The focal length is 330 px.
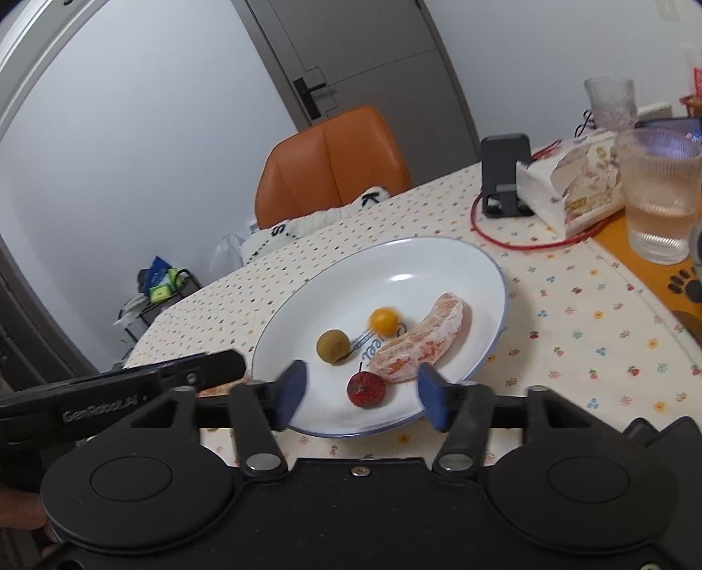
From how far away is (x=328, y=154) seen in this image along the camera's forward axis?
821 millimetres

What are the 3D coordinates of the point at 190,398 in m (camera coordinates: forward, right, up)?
(0.080, -0.048, -0.031)

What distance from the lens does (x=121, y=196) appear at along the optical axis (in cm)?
157.7

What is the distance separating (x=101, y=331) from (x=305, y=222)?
7.972ft

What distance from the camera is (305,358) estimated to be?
0.281 metres

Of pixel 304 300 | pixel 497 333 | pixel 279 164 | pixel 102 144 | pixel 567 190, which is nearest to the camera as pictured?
pixel 497 333

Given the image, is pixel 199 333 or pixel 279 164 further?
pixel 279 164

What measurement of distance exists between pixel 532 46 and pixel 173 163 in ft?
5.939

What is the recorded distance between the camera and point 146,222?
1.694 metres

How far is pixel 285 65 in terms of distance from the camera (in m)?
1.337

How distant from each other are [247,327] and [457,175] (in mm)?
399

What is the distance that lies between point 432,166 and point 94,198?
2130 millimetres

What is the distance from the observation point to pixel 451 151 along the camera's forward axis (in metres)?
1.648

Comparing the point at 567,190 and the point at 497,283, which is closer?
the point at 497,283

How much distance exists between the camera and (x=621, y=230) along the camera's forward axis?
242mm

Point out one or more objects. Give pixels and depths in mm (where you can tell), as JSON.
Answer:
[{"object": "stem", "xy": [360, 366]}, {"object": "peeled citrus segment", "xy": [421, 344], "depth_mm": 210}, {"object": "white plate", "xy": [306, 316], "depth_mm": 310}, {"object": "brownish-green round fruit", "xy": [332, 346], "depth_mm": 256}, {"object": "small yellow-orange fruit", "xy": [384, 320], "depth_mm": 254}]

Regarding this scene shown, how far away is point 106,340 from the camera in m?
2.120

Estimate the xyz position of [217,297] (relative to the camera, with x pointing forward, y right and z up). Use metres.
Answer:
(0.519, -0.244, -0.014)
